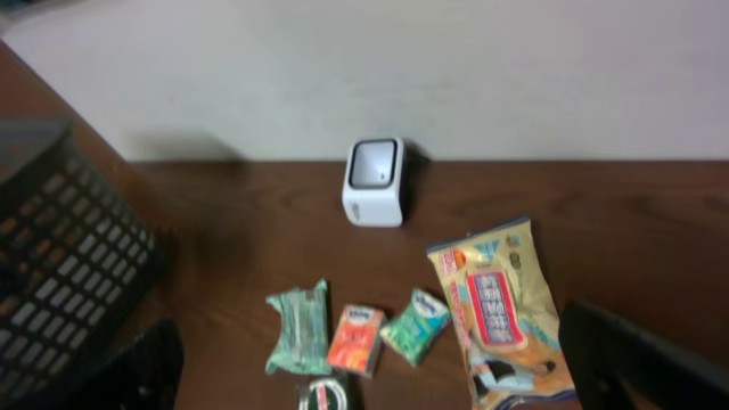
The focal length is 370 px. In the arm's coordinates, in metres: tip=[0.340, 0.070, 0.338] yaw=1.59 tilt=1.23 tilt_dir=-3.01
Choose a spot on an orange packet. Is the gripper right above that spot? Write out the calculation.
Orange packet: pixel (355, 343)
Going straight down, the gripper lands: below the picture
Error right in the picture ≈ -0.100 m
Error up in the picture ≈ 0.143 m
Picture right, in the arm's axes = (cos(yaw), sin(yaw)) = (cos(1.59), sin(1.59)) = (-0.019, 1.000)
Picture up, in the arm's axes = (-sin(yaw), cos(yaw)) = (-1.000, -0.019)
Move = error right × picture right + error up × picture up = -0.100 × (-0.019, 1.000) + 0.143 × (-1.000, -0.019) = (-0.141, -0.103) m
New position = tip + move = (0.340, 0.070) + (-0.141, -0.103) = (0.199, -0.033) m
Length of the move = √((-0.141)² + (-0.103)²) = 0.175 m
Lined up (within 0.02 m)? 0.175 ≥ 0.02, so no
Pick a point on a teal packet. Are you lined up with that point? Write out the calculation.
Teal packet: pixel (297, 357)
Going straight down, the gripper lands: below the picture
Error right in the picture ≈ -0.172 m
Error up in the picture ≈ 0.135 m
Picture right, in the arm's axes = (cos(yaw), sin(yaw)) = (cos(1.59), sin(1.59)) = (-0.019, 1.000)
Picture up, in the arm's axes = (-sin(yaw), cos(yaw)) = (-1.000, -0.019)
Move = error right × picture right + error up × picture up = -0.172 × (-0.019, 1.000) + 0.135 × (-1.000, -0.019) = (-0.132, -0.175) m
New position = tip + move = (0.340, 0.070) + (-0.132, -0.175) = (0.208, -0.105) m
Length of the move = √((-0.132)² + (-0.175)²) = 0.219 m
Lined up (within 0.02 m)? 0.219 ≥ 0.02, so no
